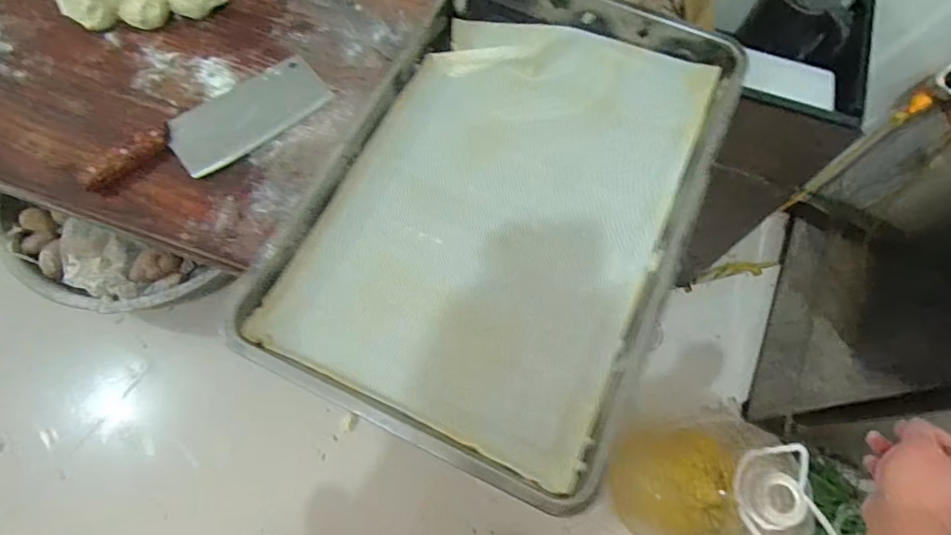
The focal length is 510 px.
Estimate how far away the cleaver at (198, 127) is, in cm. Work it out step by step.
Edges: (89, 190), (318, 74)
Actual size ≈ 30.7 cm
Size in the image = sqrt((318 - 89)^2 + (190 - 74)^2) = 257 px
Distance = focal length * actual size / size in the image = 510 * 30.7 / 257 = 60.9 cm
